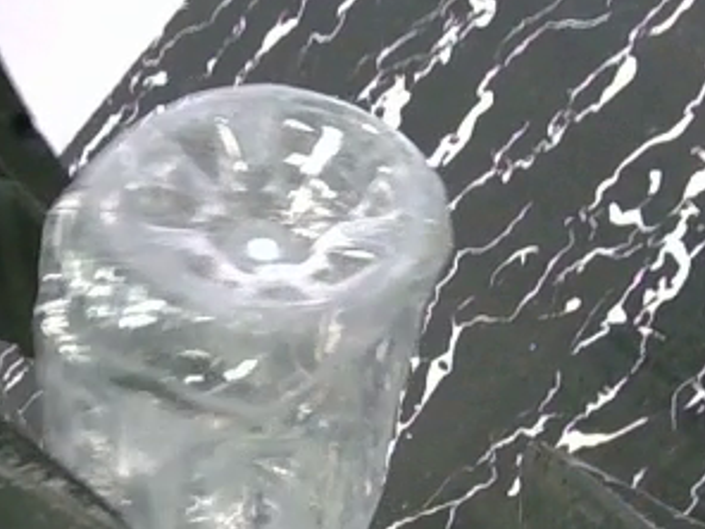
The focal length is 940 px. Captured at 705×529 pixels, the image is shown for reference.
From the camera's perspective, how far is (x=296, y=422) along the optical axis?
0.494 ft

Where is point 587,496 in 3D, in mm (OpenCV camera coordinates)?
(30, 30, 121)

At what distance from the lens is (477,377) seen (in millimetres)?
440

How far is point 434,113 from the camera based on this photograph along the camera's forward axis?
53.0 cm

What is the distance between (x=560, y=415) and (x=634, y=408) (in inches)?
1.22

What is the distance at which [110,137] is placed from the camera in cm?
67.4

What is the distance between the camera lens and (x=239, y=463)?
0.521 ft

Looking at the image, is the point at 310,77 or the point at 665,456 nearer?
the point at 665,456

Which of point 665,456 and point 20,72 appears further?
point 20,72

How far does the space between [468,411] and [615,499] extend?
0.32m

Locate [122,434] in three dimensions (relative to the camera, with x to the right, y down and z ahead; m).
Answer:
(-0.041, 0.030, 0.161)

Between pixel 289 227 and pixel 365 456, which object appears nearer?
pixel 289 227

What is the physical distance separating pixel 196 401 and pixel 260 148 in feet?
0.14

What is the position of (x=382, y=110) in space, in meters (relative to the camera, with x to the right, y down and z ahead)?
(0.016, -0.087, 0.550)

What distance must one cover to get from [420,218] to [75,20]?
0.61 m

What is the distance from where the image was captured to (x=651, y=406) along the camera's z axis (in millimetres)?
396

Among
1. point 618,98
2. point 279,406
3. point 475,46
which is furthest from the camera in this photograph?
point 475,46

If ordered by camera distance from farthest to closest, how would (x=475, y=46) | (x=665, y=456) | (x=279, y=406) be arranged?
(x=475, y=46) → (x=665, y=456) → (x=279, y=406)

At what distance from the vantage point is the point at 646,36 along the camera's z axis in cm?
48.5

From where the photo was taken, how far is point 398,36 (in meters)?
0.57

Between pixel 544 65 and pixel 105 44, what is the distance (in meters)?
0.36

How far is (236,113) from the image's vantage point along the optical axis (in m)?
0.15

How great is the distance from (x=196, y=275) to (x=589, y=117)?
1.228ft
